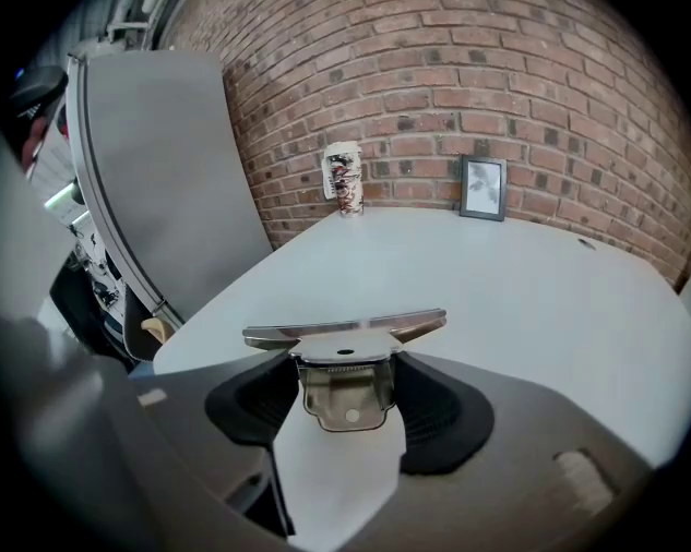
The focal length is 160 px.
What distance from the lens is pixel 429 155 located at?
1.061ft

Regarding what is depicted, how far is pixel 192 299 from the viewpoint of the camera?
439mm

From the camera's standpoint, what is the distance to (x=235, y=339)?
162 mm

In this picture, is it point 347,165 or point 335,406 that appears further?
point 347,165

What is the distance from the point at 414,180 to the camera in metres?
0.38

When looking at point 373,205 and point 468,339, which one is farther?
point 373,205

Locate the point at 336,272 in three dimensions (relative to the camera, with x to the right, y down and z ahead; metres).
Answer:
(-0.012, -0.005, 0.235)

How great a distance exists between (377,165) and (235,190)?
51.1 centimetres

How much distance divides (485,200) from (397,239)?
0.817ft

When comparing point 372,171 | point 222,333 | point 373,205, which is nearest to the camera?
point 222,333

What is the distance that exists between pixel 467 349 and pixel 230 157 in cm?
79.0

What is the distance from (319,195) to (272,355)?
0.56m

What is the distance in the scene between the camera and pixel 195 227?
1.358ft

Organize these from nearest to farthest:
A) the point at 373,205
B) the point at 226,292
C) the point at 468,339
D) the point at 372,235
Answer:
1. the point at 468,339
2. the point at 226,292
3. the point at 372,235
4. the point at 373,205

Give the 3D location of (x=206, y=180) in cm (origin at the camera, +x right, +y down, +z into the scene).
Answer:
(-46.0, -31.4, 40.3)

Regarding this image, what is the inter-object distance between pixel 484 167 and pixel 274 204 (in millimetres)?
732

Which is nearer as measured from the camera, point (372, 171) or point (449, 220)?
point (449, 220)

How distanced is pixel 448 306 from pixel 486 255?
0.442ft

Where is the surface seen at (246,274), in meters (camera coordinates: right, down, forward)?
(-0.179, -0.002, 0.272)

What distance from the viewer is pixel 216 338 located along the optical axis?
16.6 centimetres

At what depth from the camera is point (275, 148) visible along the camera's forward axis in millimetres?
476

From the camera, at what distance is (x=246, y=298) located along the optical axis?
0.715 ft

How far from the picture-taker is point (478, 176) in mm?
280
